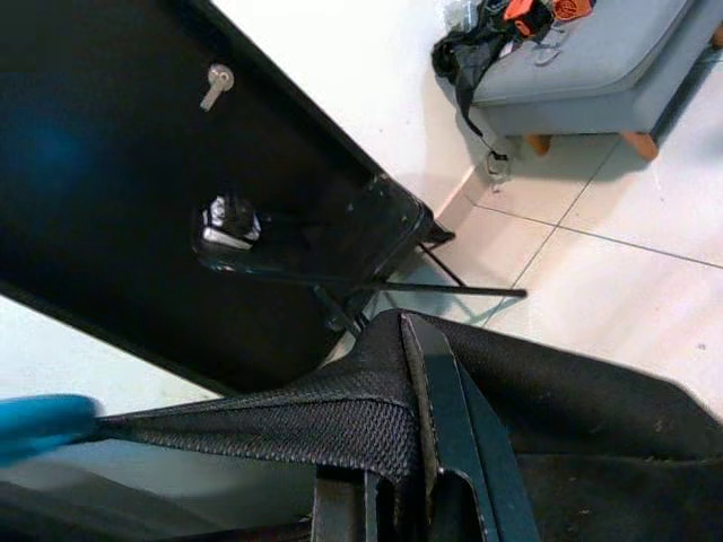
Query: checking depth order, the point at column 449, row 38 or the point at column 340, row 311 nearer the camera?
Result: The point at column 340, row 311
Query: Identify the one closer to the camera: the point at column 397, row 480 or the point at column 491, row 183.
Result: The point at column 397, row 480
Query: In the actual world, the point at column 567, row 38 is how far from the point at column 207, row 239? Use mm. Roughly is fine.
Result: 876 millimetres
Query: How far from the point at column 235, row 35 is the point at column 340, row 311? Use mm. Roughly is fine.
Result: 670 millimetres
